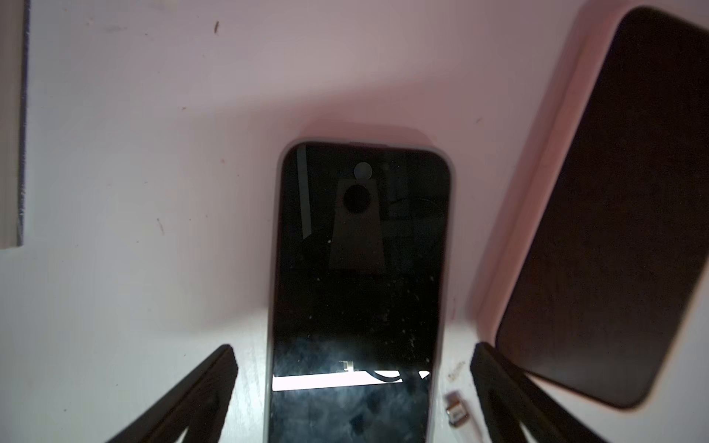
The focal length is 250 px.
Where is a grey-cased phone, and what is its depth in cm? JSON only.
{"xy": [361, 268], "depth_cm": 10.9}
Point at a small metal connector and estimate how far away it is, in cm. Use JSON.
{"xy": [456, 414], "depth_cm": 12.0}
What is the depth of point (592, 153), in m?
0.10
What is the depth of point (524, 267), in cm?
10.6
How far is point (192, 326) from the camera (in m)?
0.12
